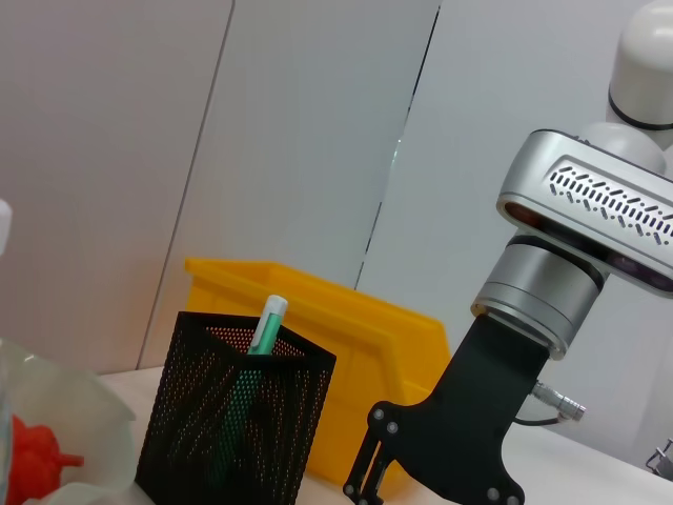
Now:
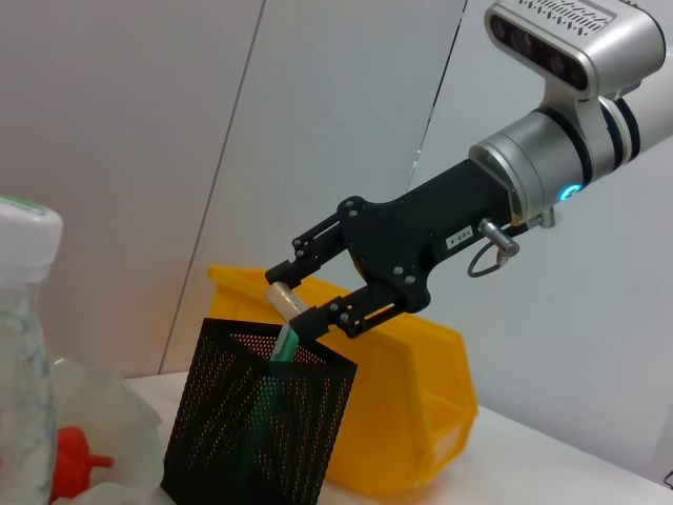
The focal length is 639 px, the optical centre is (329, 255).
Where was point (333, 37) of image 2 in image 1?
[309, 23]
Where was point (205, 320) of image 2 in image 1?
[180, 313]
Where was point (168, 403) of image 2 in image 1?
[145, 399]
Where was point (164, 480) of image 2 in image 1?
[137, 479]
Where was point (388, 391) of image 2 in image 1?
[369, 382]
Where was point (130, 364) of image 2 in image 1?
[106, 360]
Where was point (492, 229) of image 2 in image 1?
moved
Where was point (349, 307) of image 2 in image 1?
moved
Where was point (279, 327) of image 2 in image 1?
[256, 319]
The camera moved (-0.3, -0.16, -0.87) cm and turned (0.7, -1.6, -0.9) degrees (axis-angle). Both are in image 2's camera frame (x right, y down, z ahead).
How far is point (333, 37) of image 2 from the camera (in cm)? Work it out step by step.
Match in image 1: (309, 23)
Lens distortion: small
Without the rotation = (309, 23) rotated by (-0.7, 1.6, 0.9) degrees = (330, 32)
Disparity in y = 32 - 37 = -5 px, too small to triangulate
Depth ≈ 66.7 cm
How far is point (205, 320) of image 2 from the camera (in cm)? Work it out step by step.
Match in image 1: (180, 313)
Lens distortion: small
Without the rotation = (180, 313) rotated by (-0.7, 1.6, 0.9) degrees = (198, 318)
Disparity in x = 198 - 205 = -7 px, too small to triangulate
Depth ≈ 39.0 cm
